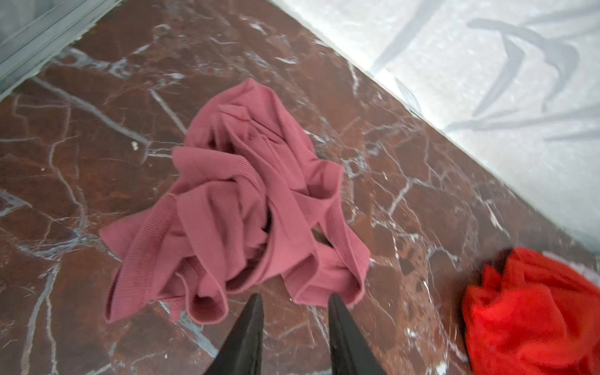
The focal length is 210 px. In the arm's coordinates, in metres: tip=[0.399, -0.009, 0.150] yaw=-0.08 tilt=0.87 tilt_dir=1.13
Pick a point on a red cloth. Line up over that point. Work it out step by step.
Red cloth: pixel (223, 233)
Where the gripper would land: (252, 287)
Offset right in the image: about -0.028 m
Offset up in the image: about 0.039 m
Image right, in the arm's axes = (cos(yaw), sin(yaw)) = (cos(-0.08), sin(-0.08)) = (0.997, -0.080)
Image up, in the arm's axes = (-sin(yaw), cos(yaw)) = (0.080, 0.997)
Move = offset right * image right + offset up * image up = -0.028 * (0.997, -0.080) + 0.039 * (0.080, 0.997) = (-0.025, 0.041) m
New position = tip + move = (0.399, -0.009) + (-0.025, 0.041) = (0.374, 0.032) m
Length of the move = sqrt((-0.025)^2 + 0.041^2) = 0.048 m
Already lined up (within 0.02 m)? 0.048 >= 0.02, so no
